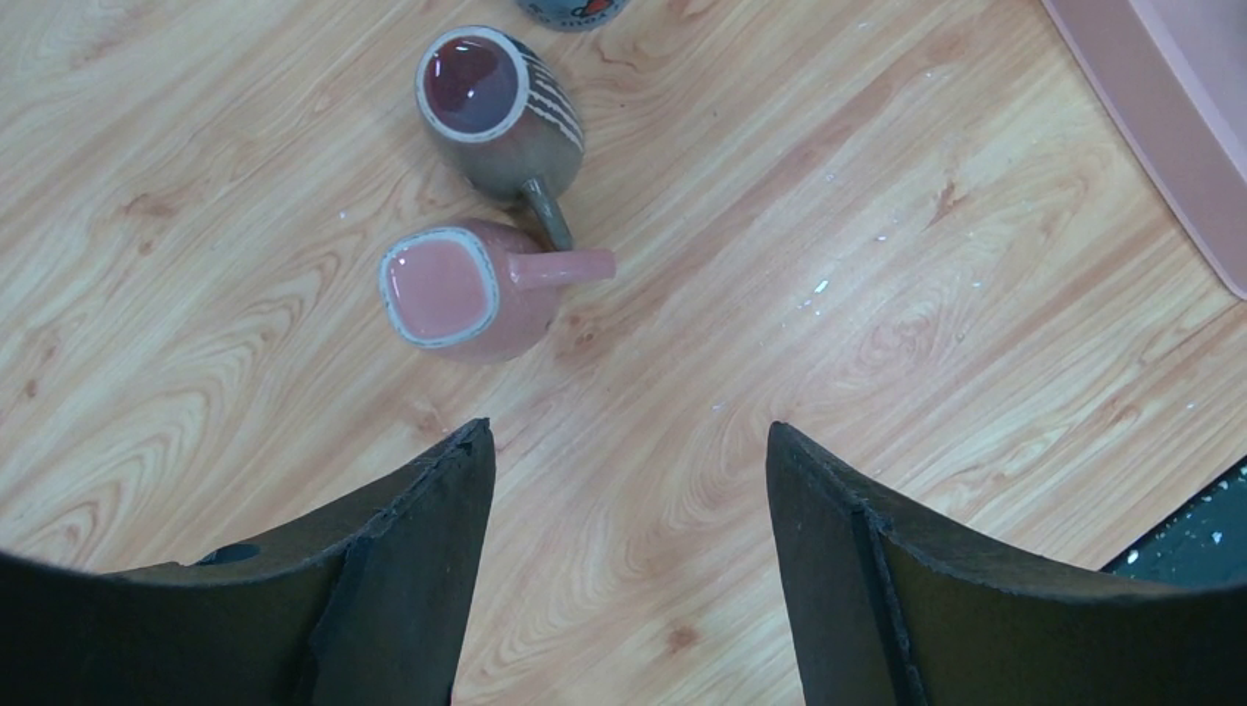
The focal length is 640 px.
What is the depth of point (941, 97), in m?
0.312
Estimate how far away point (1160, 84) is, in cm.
28.3
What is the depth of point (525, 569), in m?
0.334
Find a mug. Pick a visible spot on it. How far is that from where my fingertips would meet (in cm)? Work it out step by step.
Where the fingertips would meet: pixel (628, 433), depth: about 14.9 cm
Mug: pixel (500, 116), depth: about 23.0 cm
Ahead = object depth - fingertip depth = 23.0 - 14.9 = 8.1 cm
Right of the fingertips: about -4.7 cm
Down from the fingertips: about -10.5 cm
Straight-line distance = sqrt(ahead^2 + right^2 + down^2) = sqrt(8.1^2 + (-4.7)^2 + (-10.5)^2) = 14.1 cm
